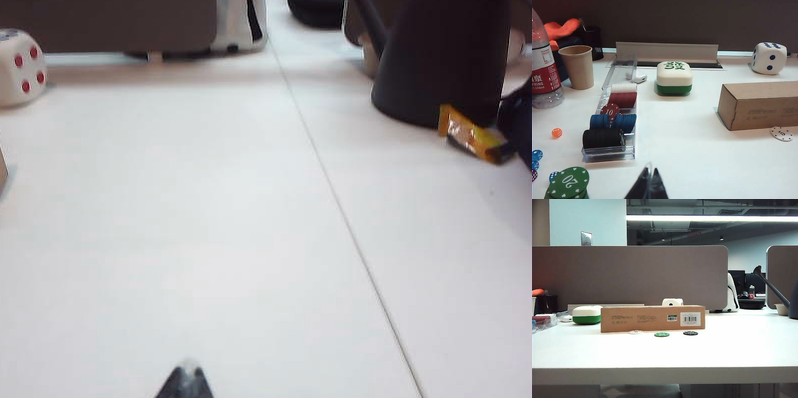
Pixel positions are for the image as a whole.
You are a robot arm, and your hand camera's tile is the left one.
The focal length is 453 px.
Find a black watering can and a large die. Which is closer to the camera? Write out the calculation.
Black watering can: at (450, 39), depth ≈ 48.0 cm
Large die: at (0, 65), depth ≈ 54.7 cm
Compare the depths: 48.0 < 54.7
Closer: black watering can
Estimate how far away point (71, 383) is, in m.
0.246
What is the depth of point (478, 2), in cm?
46.0
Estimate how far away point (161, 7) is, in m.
0.691
